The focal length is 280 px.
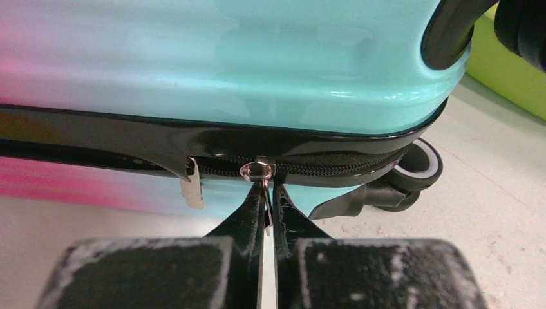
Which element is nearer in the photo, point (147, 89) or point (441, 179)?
point (147, 89)

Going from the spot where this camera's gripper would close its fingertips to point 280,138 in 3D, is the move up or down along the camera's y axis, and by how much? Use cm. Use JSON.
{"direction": "up", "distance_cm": 2.5}

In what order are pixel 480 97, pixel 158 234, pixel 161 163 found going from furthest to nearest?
pixel 480 97, pixel 158 234, pixel 161 163

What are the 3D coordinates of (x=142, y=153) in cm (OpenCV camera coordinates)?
(-5.9, -0.1, 12.3)

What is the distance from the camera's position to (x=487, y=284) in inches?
8.74

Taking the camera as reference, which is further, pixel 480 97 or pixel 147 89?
pixel 480 97

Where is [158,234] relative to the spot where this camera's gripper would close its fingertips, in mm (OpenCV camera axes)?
(-90, 45, 69)

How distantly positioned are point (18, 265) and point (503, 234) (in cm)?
39.4

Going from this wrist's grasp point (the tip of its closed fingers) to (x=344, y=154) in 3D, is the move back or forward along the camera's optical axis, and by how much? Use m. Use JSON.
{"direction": "back", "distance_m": 0.029}

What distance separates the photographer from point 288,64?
9.4cm

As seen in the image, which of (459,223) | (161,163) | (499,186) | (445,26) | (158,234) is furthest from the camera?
(499,186)

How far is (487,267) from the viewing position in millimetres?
230

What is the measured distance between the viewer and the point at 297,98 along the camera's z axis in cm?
10.1

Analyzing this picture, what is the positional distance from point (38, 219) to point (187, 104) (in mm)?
200

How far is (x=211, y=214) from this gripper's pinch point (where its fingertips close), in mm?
87

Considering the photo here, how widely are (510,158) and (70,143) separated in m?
0.390

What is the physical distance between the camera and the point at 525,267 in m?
0.233

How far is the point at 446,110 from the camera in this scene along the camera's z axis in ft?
1.080

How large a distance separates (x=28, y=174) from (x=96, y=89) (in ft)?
0.403

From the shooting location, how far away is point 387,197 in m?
0.225

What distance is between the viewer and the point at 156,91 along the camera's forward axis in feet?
0.334

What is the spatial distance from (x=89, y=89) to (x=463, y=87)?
407 millimetres

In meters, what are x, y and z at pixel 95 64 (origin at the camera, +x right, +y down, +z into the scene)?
(-0.063, -0.032, 0.096)

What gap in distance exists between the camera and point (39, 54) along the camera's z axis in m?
0.095

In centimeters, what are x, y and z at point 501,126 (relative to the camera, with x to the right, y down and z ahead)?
(26.8, -3.4, 32.4)

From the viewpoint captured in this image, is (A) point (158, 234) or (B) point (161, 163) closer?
(B) point (161, 163)
